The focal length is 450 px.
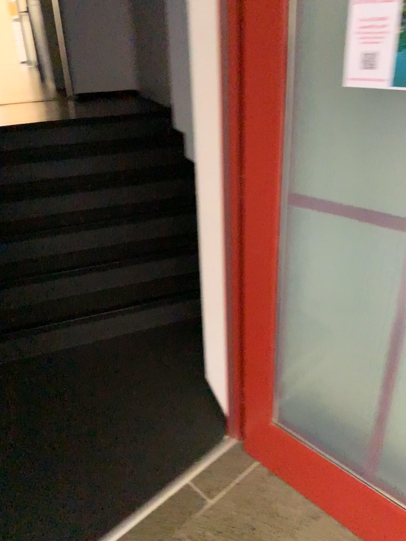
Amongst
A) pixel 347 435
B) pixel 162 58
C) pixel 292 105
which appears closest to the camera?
pixel 292 105

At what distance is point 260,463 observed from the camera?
5.99 ft

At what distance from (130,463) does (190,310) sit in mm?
1039

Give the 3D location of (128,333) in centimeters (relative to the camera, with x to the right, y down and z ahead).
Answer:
(-43, 36, 261)

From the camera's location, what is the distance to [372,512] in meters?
1.46

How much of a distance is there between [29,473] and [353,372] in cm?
133

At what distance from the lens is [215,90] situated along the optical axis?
1.46 meters

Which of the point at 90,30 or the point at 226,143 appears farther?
the point at 90,30

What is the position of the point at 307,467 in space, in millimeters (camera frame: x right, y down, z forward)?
(369, 699, 1622)

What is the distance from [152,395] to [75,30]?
353 centimetres

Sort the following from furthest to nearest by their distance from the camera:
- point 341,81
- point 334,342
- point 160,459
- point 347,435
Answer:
1. point 160,459
2. point 347,435
3. point 334,342
4. point 341,81

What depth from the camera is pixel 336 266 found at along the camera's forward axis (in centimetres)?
132

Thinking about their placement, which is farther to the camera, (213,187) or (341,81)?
(213,187)

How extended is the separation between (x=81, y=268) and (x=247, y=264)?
4.94ft

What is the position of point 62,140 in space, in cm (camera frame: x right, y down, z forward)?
(-101, -94, 328)

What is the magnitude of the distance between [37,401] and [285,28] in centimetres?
190

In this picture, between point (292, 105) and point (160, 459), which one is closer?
point (292, 105)

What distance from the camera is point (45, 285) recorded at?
2668 mm

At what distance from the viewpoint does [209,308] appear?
2026 mm

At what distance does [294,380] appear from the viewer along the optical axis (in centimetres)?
160

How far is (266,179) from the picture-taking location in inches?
51.5

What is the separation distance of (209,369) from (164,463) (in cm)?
48

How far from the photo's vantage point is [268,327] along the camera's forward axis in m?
1.54
